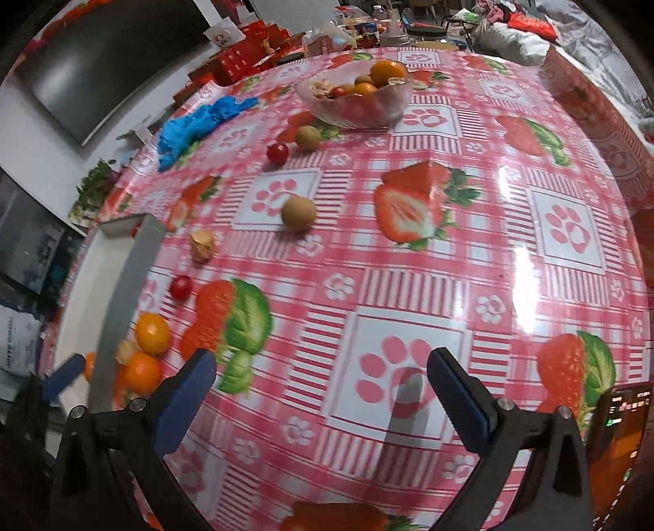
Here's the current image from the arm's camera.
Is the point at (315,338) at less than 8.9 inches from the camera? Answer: Yep
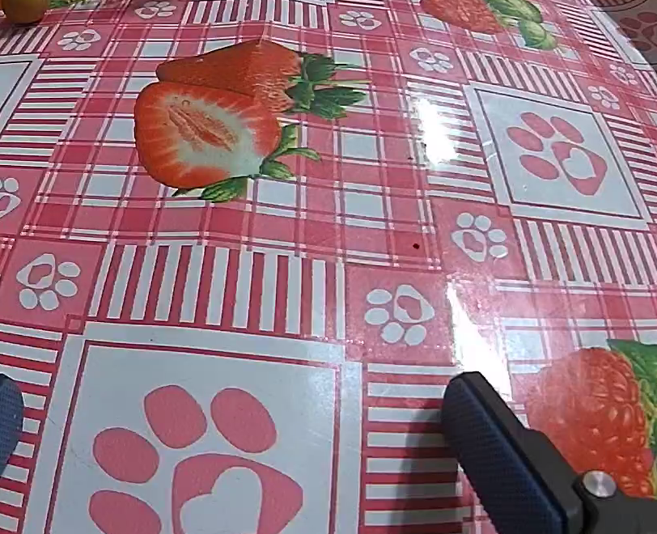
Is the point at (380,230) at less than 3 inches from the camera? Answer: Nope
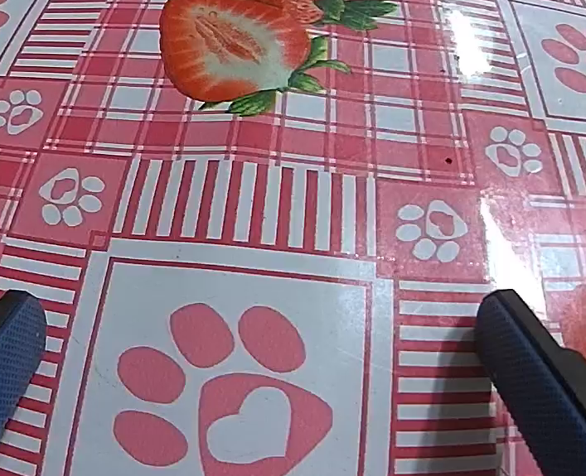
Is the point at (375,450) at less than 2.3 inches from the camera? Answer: Nope
